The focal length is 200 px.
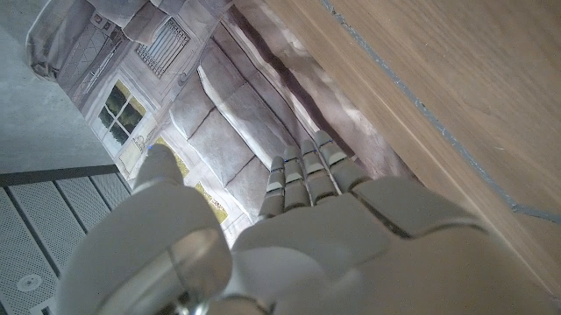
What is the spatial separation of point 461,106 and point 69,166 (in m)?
1.916

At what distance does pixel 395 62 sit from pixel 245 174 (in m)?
0.441

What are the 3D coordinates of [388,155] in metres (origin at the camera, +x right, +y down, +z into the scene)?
(0.316, -0.017, 0.551)

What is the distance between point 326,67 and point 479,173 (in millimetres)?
397

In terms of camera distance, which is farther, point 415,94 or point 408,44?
point 415,94

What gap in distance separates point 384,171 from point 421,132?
223 mm

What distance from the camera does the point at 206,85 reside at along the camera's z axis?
0.600 meters

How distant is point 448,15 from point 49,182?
1.870 m

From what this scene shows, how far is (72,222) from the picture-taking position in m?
1.169

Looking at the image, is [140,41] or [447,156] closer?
[447,156]

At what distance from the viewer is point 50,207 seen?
113.7 cm

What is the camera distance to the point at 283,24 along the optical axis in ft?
1.952

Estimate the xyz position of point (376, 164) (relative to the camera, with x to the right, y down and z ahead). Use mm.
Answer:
(287, 5, 563)

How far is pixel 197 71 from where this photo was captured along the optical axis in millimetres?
626

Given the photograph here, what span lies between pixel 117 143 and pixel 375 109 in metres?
0.930

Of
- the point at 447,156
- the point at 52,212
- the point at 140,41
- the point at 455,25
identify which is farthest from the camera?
the point at 52,212

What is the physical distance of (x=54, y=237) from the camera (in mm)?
1074

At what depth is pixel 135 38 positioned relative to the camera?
0.730 m

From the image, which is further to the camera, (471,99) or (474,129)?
(474,129)

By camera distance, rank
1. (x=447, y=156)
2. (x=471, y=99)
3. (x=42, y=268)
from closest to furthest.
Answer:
1. (x=471, y=99)
2. (x=447, y=156)
3. (x=42, y=268)

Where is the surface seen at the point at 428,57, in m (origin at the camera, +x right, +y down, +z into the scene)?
(0.173, -0.110, 0.223)

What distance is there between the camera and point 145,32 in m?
0.713

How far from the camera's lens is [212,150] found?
61.8 cm
